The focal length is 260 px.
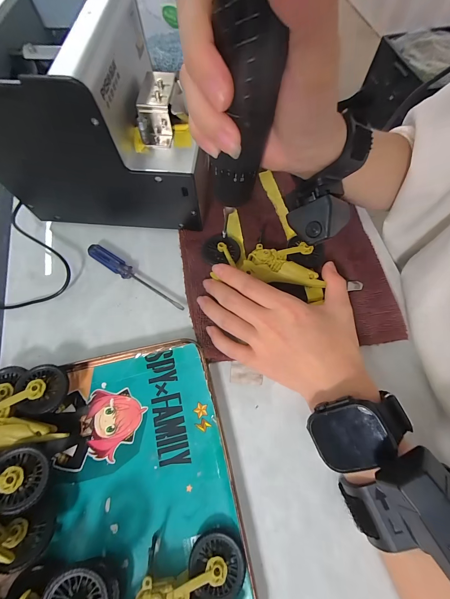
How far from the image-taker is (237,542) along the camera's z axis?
7.19 inches

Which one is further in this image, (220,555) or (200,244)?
(200,244)

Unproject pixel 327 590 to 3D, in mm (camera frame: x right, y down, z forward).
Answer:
(72, 206, 183)

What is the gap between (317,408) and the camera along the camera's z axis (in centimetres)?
18.5

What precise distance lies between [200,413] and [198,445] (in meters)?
0.02

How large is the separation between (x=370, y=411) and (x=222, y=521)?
136mm

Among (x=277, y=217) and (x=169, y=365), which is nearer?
(x=169, y=365)

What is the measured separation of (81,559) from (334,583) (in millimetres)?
179

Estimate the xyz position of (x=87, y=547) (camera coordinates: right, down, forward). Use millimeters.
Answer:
(-97, 175, 183)

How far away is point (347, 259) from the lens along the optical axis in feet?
0.87

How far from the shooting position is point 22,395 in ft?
0.65

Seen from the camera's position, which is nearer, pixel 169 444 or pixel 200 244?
pixel 169 444

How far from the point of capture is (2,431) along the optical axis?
184mm

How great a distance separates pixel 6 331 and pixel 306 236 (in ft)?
0.94

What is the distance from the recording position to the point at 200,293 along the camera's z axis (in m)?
0.25

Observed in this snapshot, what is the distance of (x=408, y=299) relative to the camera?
0.804 feet

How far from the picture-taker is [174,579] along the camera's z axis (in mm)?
174

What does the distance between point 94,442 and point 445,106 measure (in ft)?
1.21

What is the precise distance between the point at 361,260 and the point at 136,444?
0.884 feet

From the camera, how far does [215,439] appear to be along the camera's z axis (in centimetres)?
21.2

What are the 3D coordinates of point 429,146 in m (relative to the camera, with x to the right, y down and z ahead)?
(0.161, -0.120, 0.204)
